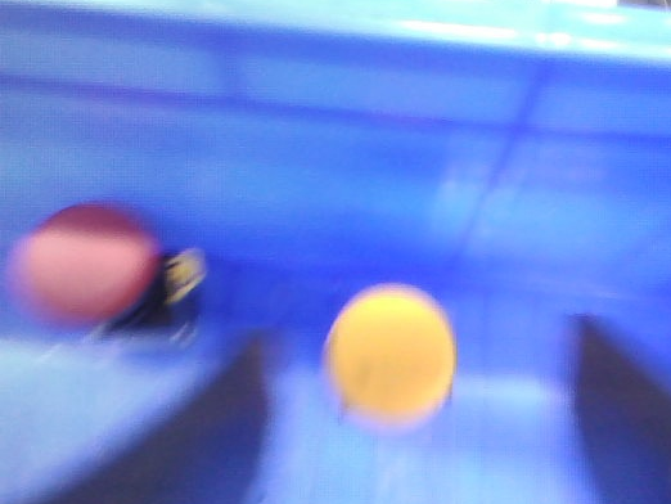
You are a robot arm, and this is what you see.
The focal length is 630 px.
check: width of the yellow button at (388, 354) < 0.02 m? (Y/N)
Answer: N
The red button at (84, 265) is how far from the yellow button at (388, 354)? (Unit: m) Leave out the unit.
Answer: 0.094
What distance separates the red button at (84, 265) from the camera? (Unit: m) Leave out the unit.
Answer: 0.187
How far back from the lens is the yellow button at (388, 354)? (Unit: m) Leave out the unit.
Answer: 0.184
